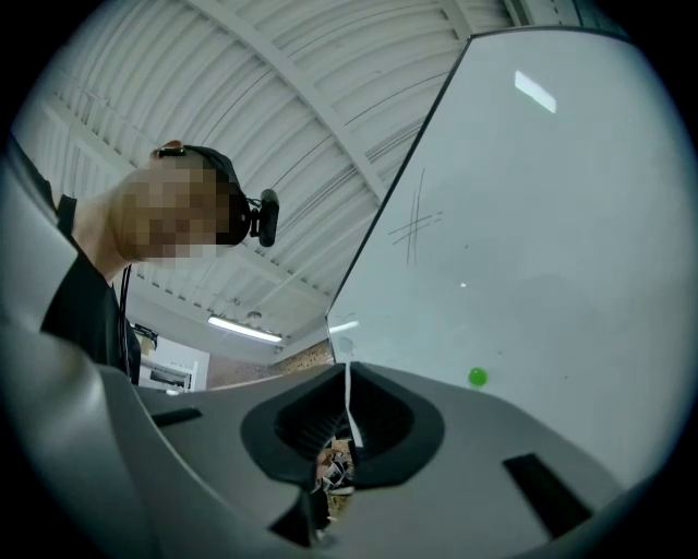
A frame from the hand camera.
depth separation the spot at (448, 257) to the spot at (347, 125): 0.82 m
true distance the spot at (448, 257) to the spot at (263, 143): 1.61 m
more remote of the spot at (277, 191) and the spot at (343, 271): The spot at (343, 271)
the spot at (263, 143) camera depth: 1.06 m
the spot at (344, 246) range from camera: 2.05 m
